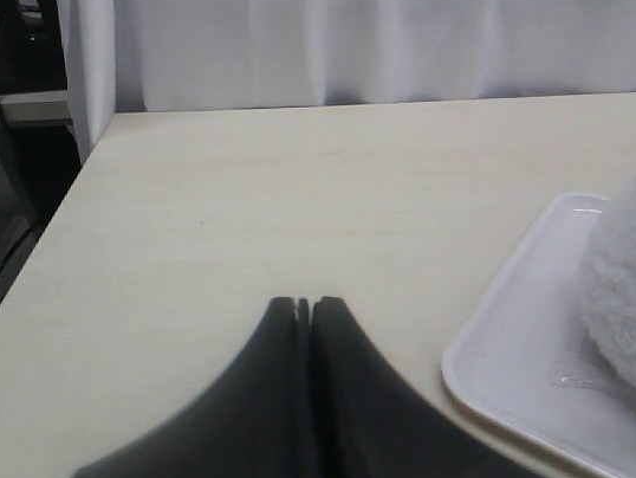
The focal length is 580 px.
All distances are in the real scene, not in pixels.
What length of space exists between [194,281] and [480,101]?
41.1cm

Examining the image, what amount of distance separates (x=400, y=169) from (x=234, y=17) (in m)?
0.249

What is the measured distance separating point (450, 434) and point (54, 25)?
74.9 centimetres

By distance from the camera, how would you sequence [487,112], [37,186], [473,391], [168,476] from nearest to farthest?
[168,476] < [473,391] < [487,112] < [37,186]

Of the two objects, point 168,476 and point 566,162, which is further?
point 566,162

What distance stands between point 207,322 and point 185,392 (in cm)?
5.9

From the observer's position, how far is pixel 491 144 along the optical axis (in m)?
0.580

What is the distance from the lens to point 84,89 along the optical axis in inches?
24.58

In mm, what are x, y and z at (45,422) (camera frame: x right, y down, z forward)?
(-154, 103, 337)

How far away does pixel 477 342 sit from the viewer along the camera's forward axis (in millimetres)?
362

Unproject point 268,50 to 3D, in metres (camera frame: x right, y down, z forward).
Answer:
(-0.054, -0.209, 0.637)

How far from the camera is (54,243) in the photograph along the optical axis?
479 mm

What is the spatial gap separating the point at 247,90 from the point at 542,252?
0.384m

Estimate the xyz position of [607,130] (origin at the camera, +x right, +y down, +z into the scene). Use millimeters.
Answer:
(295, -111, 595)

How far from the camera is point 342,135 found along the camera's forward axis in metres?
0.613

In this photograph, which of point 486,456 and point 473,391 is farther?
point 473,391

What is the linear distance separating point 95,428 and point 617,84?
2.104 ft

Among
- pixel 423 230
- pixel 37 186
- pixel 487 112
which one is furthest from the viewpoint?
pixel 37 186

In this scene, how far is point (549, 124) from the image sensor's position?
0.612 meters

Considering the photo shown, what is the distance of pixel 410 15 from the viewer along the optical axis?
623mm

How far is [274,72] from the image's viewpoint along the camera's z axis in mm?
652

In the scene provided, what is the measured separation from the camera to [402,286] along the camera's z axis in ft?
1.360

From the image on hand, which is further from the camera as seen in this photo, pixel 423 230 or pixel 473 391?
pixel 423 230
